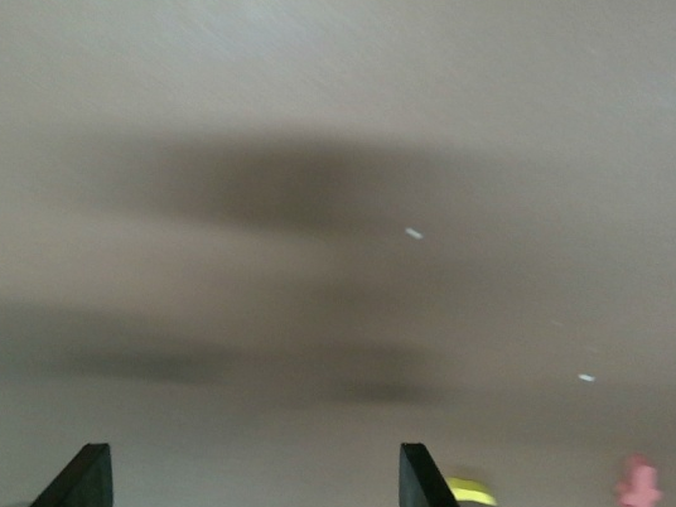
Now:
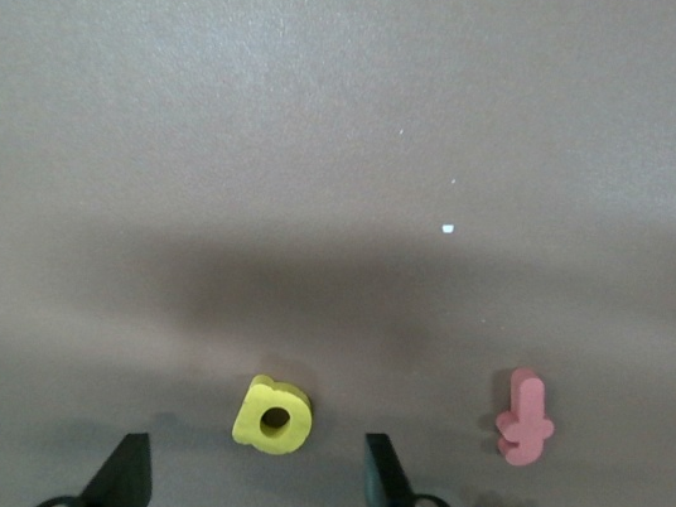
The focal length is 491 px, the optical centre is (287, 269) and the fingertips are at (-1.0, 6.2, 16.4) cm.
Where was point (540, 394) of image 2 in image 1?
[652, 475]
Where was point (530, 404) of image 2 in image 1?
[645, 482]
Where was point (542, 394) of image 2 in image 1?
[654, 475]
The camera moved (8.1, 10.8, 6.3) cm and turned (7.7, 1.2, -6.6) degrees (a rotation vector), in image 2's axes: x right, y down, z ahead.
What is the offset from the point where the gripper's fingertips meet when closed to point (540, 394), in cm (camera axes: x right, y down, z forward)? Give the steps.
In image 1: (652, 475)
Lens distortion: small
Corrected for the turn = (652, 475) rotated by (-7.7, -1.2, 6.6) degrees = (631, 598)
Disparity in y = 598 - 394 = 204 px
Pixels from centre = 598 - 269 = 329 px
Depth = (focal length · move down - pixels from centre · move ahead) / disparity = (491 · 10.8 - 329 · 6.3) / 204 = (5302.8 - 2072.7) / 204 = 3230.1 / 204 = 15.8 cm
Right of the camera = (x - centre x) · depth / focal length = (540 - 287) · 15.8 / 491 = 8.1 cm
Down from the camera = (y - centre y) · depth / focal length = (394 - 269) · 15.8 / 491 = 4.0 cm
From the fingertips = (right, down, depth) - fingertips = (8.1, 4.0, 15.8) - (-1.0, 6.2, 16.4) = (9.1, -2.2, -0.6) cm
Between the fingers? no
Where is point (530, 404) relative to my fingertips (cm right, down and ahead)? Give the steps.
In image 1: (645, 482)
Lens distortion: small
Corrected for the turn = (645, 482) rotated by (-7.7, -1.2, 6.6) degrees = (624, 605)
Disparity in y = 605 - 404 = 201 px
Pixels from centre = 605 - 269 = 336 px
Depth = (focal length · move down - pixels from centre · move ahead) / disparity = (491 · 10.8 - 336 · 6.3) / 201 = (5302.8 - 2116.8) / 201 = 3186 / 201 = 15.9 cm
Right of the camera = (x - centre x) · depth / focal length = (530 - 287) · 15.9 / 491 = 7.9 cm
Down from the camera = (y - centre y) · depth / focal length = (404 - 269) · 15.9 / 491 = 4.4 cm
From the fingertips = (right, down, depth) - fingertips = (7.9, 4.4, 15.9) - (-1.0, 6.2, 16.4) = (8.9, -1.8, -0.5) cm
Between the fingers? no
